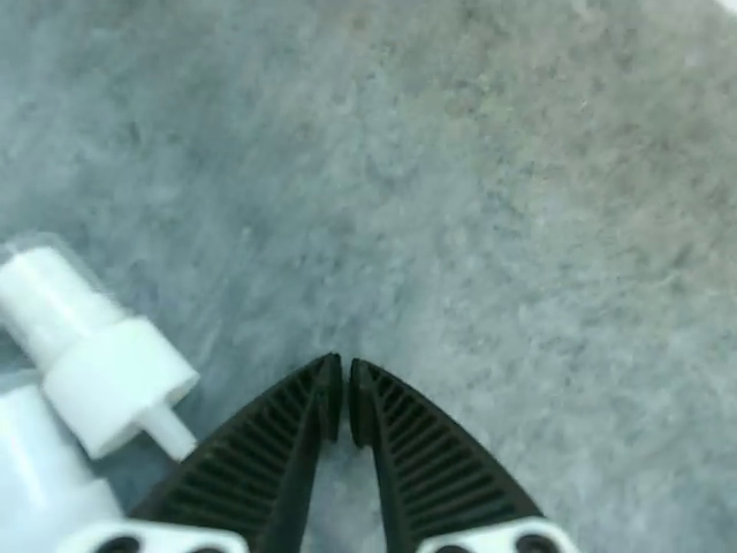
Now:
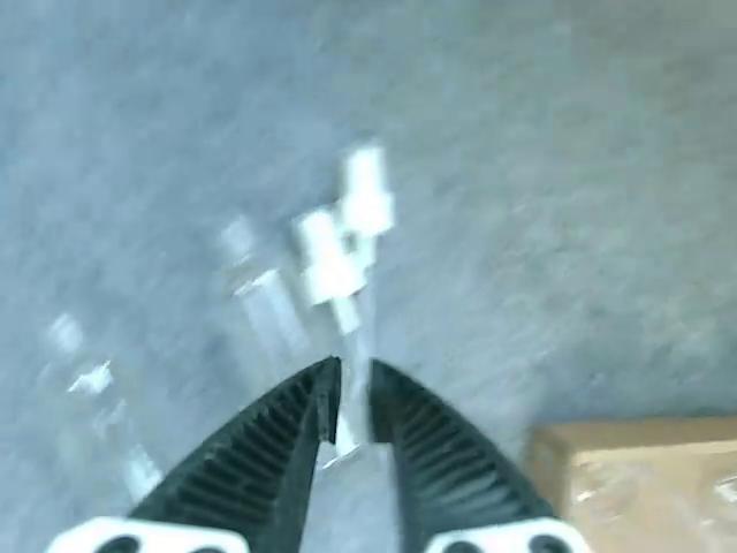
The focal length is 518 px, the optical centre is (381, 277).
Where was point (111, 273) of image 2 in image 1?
out of view
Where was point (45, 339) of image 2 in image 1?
out of view
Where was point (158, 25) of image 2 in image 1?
out of view
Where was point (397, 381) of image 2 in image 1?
on the gripper
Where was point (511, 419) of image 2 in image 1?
out of view
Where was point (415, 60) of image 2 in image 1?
out of view
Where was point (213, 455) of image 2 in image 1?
on the gripper
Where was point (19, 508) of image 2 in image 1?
out of view
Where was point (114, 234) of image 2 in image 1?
out of view
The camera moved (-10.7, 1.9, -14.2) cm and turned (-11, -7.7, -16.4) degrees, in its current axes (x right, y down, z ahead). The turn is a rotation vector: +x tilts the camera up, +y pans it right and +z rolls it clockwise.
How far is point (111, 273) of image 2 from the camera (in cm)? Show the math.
Match in image 1: out of view, so can't triangulate
Depth ≈ 24.0 cm
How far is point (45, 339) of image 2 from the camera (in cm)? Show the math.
Match in image 1: out of view, so can't triangulate
Depth ≈ 23.8 cm
